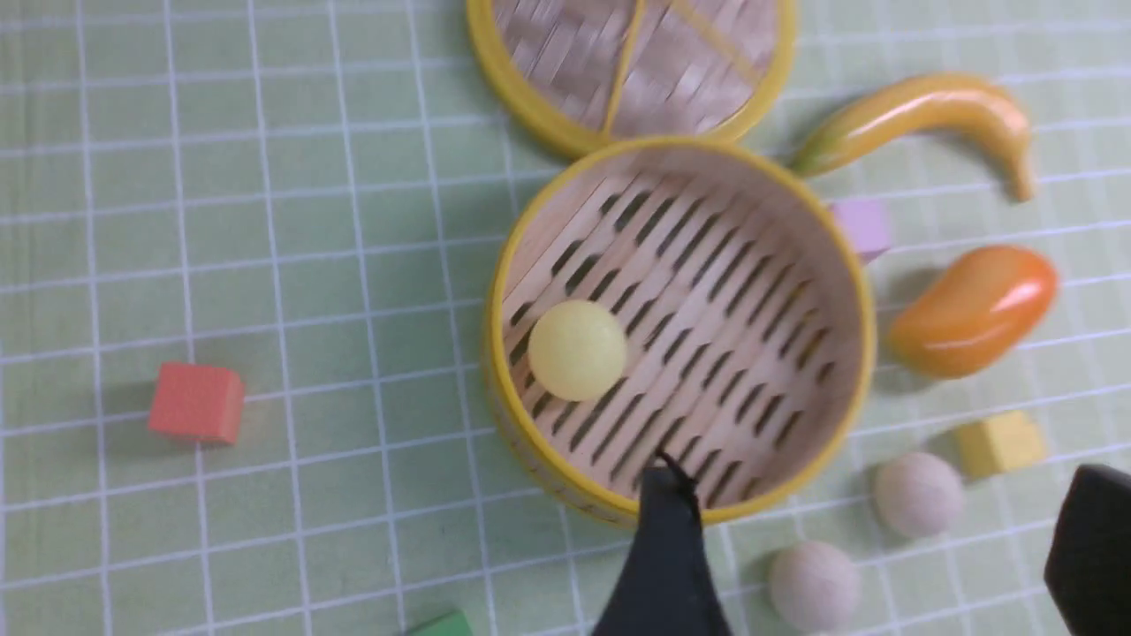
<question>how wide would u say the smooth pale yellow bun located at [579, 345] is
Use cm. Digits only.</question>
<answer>5.1</answer>
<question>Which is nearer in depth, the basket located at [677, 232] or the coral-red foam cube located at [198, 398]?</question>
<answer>coral-red foam cube</answer>
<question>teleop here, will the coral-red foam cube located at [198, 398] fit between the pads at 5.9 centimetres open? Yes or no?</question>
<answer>yes</answer>
